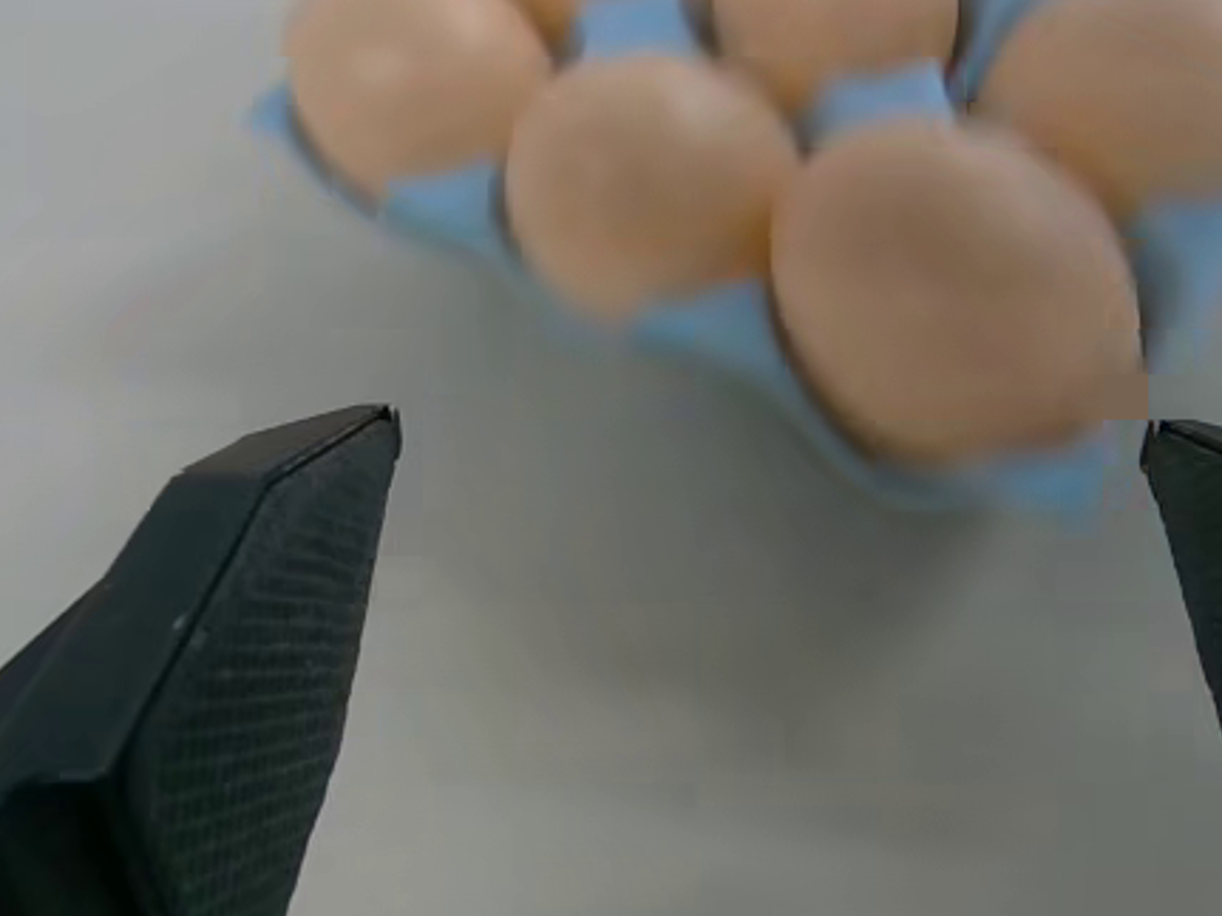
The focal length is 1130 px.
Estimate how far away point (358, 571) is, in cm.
9.2
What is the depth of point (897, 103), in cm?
15.9
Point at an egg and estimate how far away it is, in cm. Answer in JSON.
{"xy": [415, 60], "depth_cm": 16.1}
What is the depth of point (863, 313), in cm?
12.7
